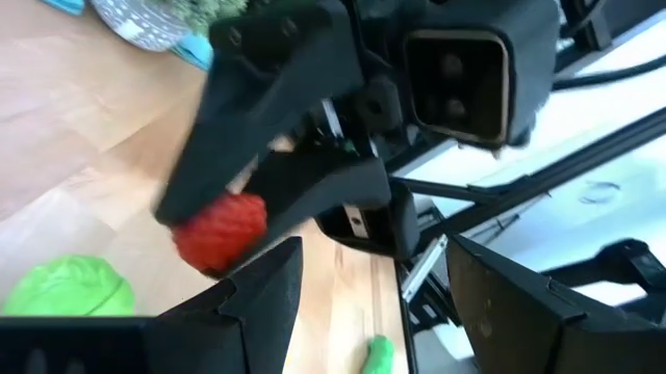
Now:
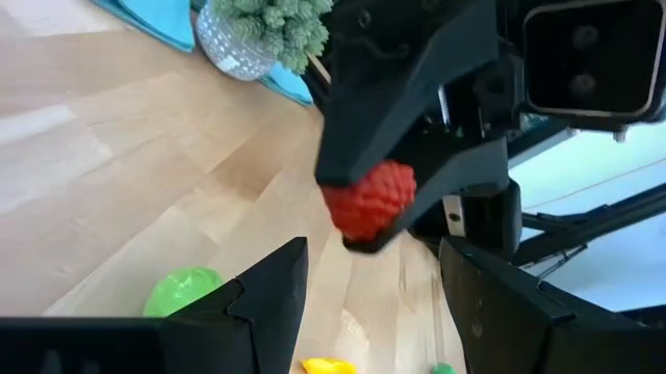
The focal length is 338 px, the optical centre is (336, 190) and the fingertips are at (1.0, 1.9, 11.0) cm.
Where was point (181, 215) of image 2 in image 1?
[67, 198]
